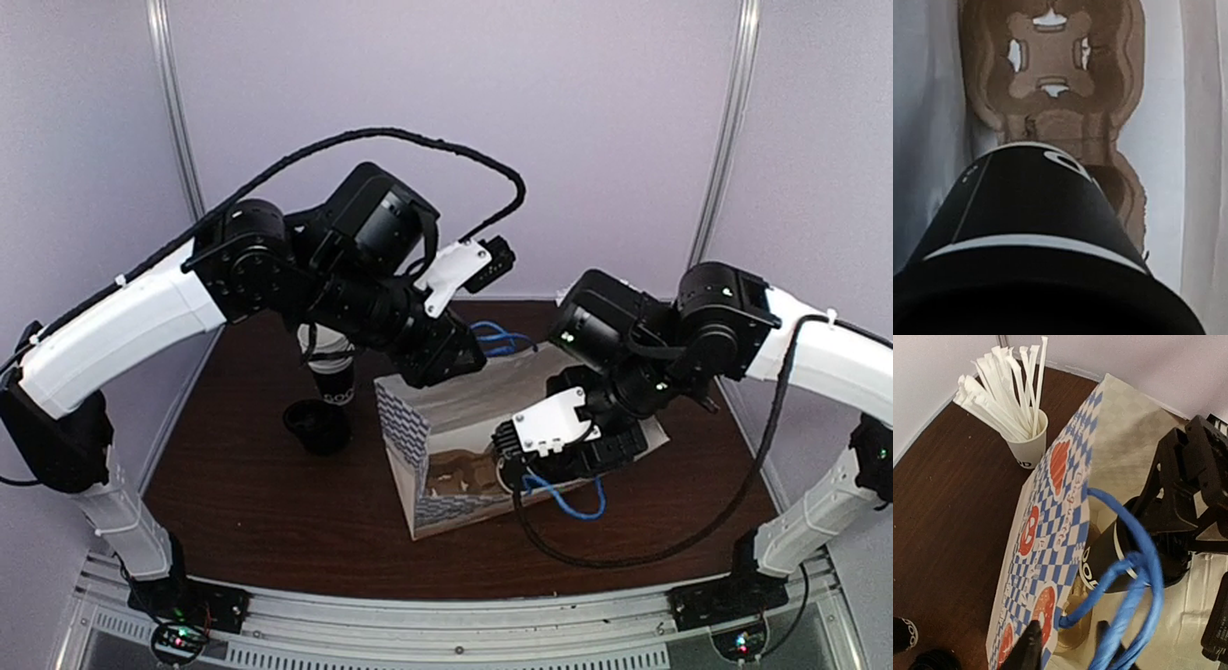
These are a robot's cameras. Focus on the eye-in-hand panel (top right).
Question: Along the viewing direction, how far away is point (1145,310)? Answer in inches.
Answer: 2.9in.

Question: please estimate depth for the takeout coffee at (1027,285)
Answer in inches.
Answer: 2.8in.

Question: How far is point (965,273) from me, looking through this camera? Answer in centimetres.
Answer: 7.1cm.

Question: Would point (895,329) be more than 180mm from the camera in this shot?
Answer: No.

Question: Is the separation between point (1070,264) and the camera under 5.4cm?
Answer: No.

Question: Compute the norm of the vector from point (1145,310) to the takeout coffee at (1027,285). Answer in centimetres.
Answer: 2.2cm.

